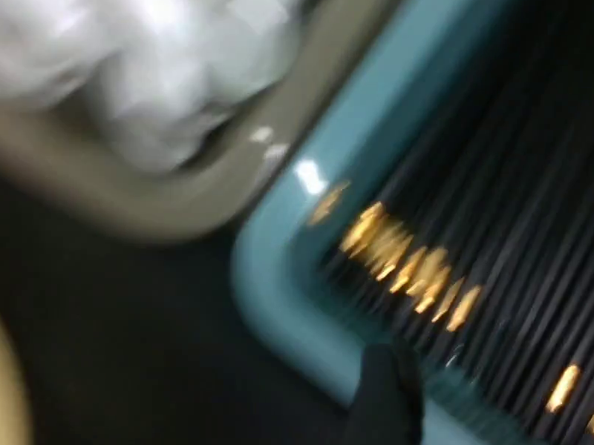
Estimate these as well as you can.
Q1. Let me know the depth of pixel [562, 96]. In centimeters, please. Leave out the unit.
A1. 31.3

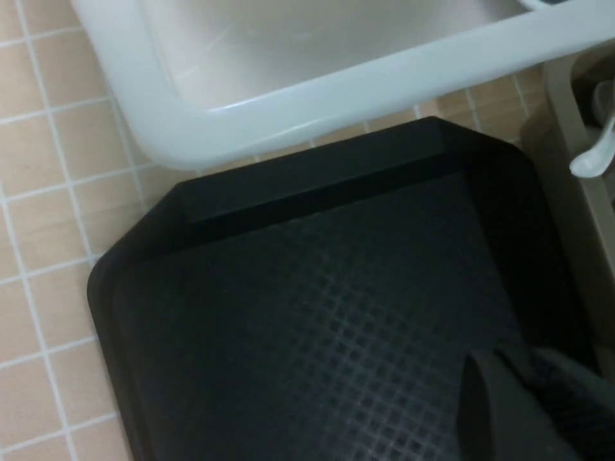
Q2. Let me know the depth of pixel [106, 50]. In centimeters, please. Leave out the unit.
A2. 24.0

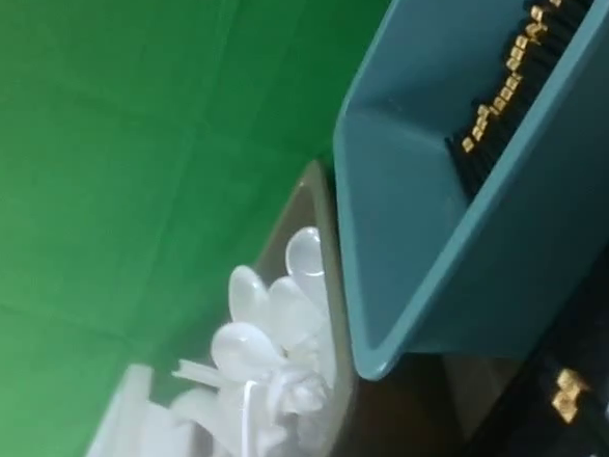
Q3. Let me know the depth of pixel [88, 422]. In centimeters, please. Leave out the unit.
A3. 84.2

